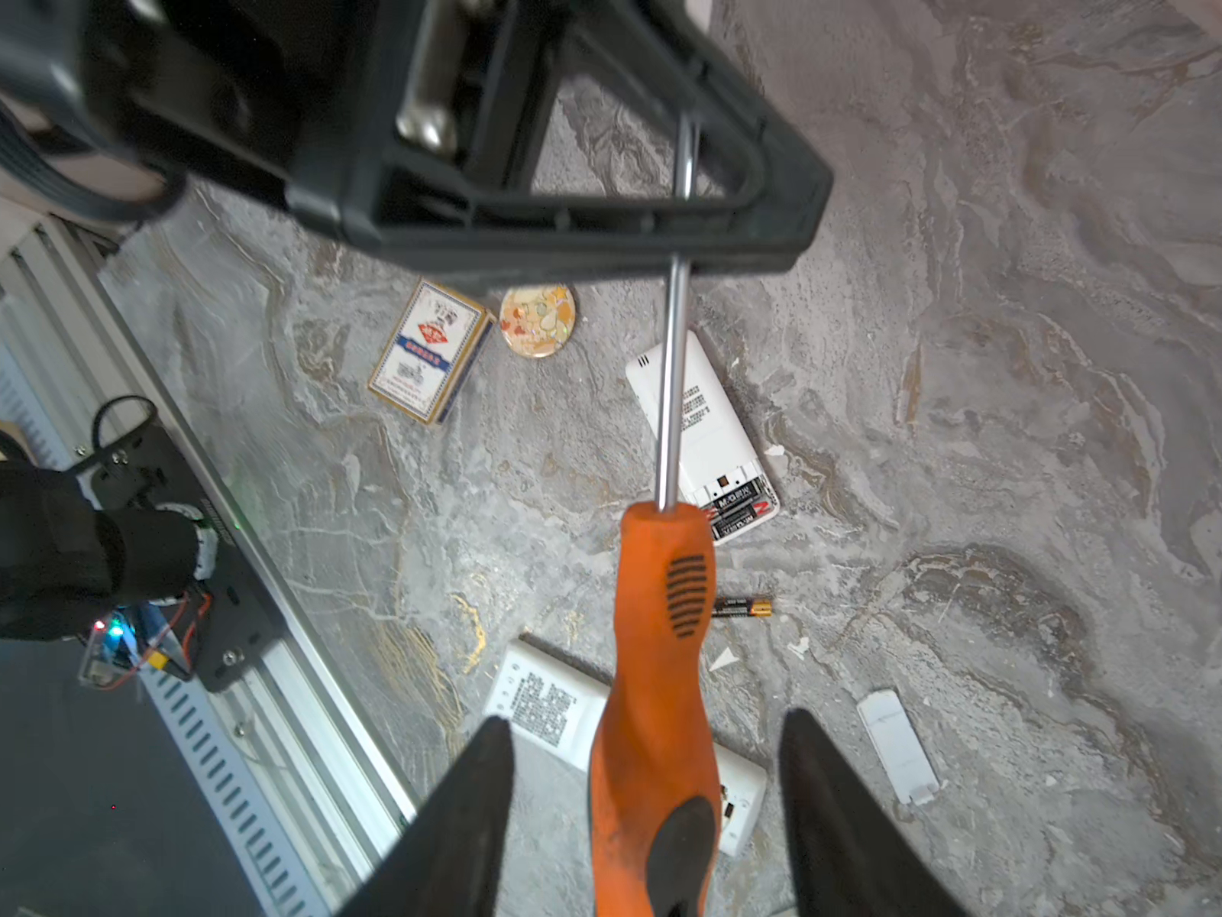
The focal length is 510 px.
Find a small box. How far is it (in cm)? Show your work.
Position in the image: (438, 338)
Endpoints: (394, 333), (465, 370)
Size in pixels = √((465 - 394)² + (370 - 333)²) = 80 px
True size ≈ 6.0 cm
Depth = focal length × true size / size in pixels = 510 × 6.0 / 80 = 38.2 cm
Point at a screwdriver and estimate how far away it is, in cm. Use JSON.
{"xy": [651, 769], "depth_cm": 10.6}
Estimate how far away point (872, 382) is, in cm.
33.7
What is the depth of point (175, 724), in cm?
38.4
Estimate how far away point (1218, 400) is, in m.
0.306
